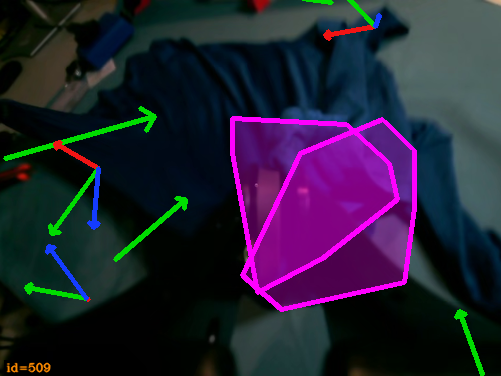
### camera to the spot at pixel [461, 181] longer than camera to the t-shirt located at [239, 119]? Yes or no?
no

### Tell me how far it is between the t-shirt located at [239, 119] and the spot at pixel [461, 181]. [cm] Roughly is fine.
25 centimetres

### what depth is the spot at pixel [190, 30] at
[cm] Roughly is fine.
55 centimetres

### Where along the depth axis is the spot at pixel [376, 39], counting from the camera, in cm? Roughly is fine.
33 centimetres

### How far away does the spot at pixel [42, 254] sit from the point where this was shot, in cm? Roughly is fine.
43 centimetres

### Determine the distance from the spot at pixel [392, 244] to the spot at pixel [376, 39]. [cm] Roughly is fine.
25 centimetres

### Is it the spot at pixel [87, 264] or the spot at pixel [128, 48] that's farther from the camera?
the spot at pixel [128, 48]

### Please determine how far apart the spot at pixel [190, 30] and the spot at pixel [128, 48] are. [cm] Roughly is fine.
16 centimetres

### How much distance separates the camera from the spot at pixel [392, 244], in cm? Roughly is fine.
24 centimetres

